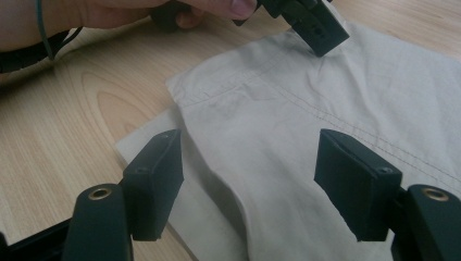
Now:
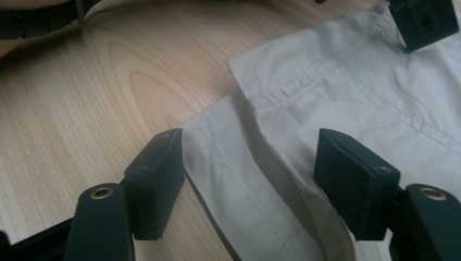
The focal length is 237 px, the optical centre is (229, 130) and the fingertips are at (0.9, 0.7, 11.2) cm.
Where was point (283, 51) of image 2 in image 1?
[207, 67]
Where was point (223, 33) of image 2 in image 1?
[174, 56]
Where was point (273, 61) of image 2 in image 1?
[198, 74]
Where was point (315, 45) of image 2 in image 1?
[239, 60]
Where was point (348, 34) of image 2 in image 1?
[268, 49]
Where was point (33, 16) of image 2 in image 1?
[8, 56]
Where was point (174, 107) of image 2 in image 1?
[132, 116]
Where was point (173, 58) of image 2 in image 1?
[132, 79]
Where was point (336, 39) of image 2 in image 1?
[257, 54]
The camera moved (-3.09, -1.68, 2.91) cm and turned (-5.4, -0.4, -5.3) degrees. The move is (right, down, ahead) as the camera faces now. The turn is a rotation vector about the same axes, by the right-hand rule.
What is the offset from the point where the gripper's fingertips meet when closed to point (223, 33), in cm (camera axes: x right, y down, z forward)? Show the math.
In image 1: (174, 56)
Lens distortion: small
Without the rotation = (174, 56) rotated by (5.4, 0.4, 5.3) degrees = (182, 26)
Shift in x = 182 - 223 = -41 px
Pixels from centre = 182 - 229 = -47 px
Depth = (focal length · move right - pixels from centre · move ahead) / shift = (237 · (-3.09) - (-47) · 2.91) / (-41) = (-732.33 - (-136.77)) / (-41) = -595.56 / (-41) = 14.5 cm
Right of the camera = (x - centre x) · depth / focal length = (223 - 229) · 14.5 / 237 = -0.4 cm
Down from the camera = (y - centre y) · depth / focal length = (33 - 130) · 14.5 / 237 = -5.9 cm
Offset = (right, down, depth) - fingertips = (-0.4, -5.9, 14.5) - (0.9, 0.7, 11.2) = (-1.3, -6.6, 3.3) cm
Would closing now pinch that exact spot? no
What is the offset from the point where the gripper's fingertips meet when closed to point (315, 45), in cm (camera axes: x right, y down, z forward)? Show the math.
In image 1: (239, 60)
Lens distortion: small
Without the rotation = (239, 60) rotated by (5.4, 0.4, 5.3) degrees = (249, 36)
Shift in x = 249 - 315 = -66 px
Pixels from centre = 249 - 229 = 20 px
Depth = (focal length · move right - pixels from centre · move ahead) / shift = (237 · (-3.09) - 20 · 2.91) / (-66) = (-732.33 - 58.2) / (-66) = -790.53 / (-66) = 12.0 cm
Right of the camera = (x - centre x) · depth / focal length = (315 - 229) · 12.0 / 237 = 4.4 cm
Down from the camera = (y - centre y) · depth / focal length = (45 - 130) · 12.0 / 237 = -4.3 cm
Offset = (right, down, depth) - fingertips = (4.4, -4.3, 12.0) - (0.9, 0.7, 11.2) = (3.5, -5.0, 0.8) cm
Would closing now pinch that exact spot? no
